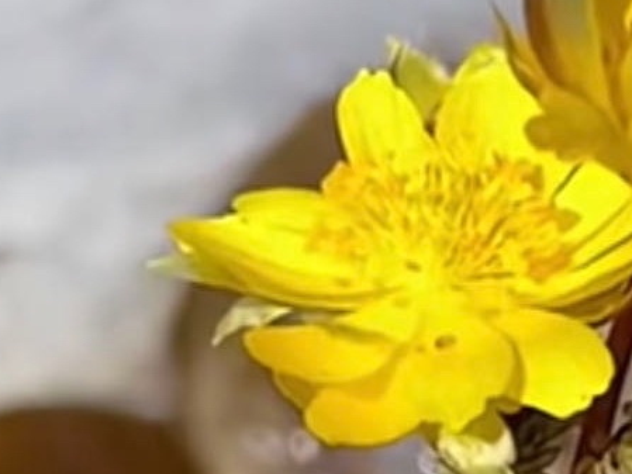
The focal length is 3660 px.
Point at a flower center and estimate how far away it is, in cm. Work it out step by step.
Location: (446, 229)
Opposite edges: (321, 218), (567, 244)
Size in the image = sqrt((567 - 321)^2 + (244 - 218)^2) = 247 px
Physical size: about 1.6 cm
Distance from the camera = focal length * physical size / size in the image = 3660 * 1.6 / 247 = 23.7 cm
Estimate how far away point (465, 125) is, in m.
0.236
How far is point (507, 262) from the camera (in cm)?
22.8
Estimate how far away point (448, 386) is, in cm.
22.2
